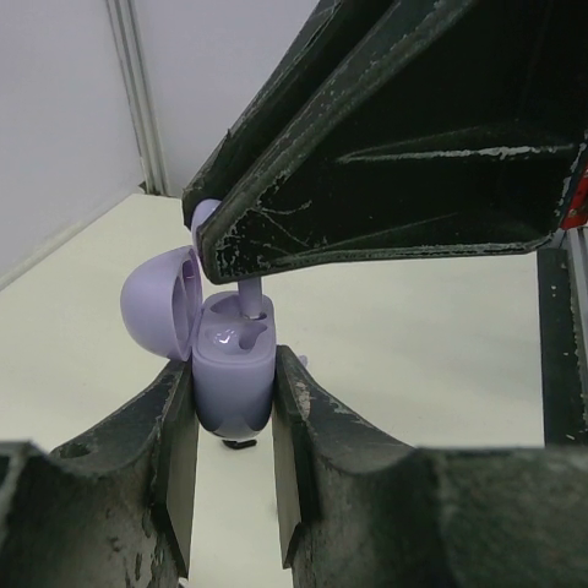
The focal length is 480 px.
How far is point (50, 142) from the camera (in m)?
0.741
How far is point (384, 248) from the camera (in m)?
0.111
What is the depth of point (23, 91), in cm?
67.6
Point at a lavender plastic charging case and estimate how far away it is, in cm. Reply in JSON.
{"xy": [230, 348], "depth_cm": 11.2}
